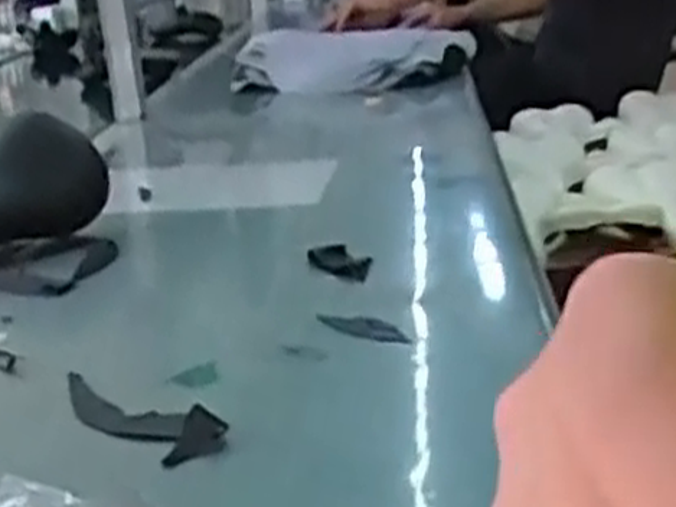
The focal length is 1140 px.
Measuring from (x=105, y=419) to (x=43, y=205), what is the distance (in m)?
0.424

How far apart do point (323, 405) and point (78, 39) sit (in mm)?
2056

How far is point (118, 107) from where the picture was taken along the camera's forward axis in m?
1.635

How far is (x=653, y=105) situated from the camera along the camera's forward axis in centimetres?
222.9

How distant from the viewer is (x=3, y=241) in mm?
1030

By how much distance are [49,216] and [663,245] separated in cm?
84.0

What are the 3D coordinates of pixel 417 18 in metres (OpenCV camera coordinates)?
(0.173, -0.514, 2.501)

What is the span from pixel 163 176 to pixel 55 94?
3.544 ft

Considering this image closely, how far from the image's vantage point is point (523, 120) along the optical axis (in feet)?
7.118

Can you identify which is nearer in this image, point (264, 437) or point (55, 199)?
point (264, 437)

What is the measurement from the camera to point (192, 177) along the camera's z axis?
1467 mm

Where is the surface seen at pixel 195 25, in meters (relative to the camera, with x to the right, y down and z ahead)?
(-0.341, -0.546, 2.742)

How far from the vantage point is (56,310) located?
913 millimetres

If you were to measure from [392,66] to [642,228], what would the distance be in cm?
51.4

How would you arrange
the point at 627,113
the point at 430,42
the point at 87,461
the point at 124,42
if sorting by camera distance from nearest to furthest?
the point at 87,461 < the point at 124,42 < the point at 430,42 < the point at 627,113

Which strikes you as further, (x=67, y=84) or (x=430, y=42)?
(x=67, y=84)

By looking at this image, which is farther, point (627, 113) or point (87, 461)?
point (627, 113)

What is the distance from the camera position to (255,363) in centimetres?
73.8

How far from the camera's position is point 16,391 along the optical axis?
727 millimetres

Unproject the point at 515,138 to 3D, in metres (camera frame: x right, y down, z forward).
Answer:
(0.326, -0.211, 2.105)

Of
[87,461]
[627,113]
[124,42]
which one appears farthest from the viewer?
[627,113]

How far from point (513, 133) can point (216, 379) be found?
152.0 cm

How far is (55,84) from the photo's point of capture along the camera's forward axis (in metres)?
2.413
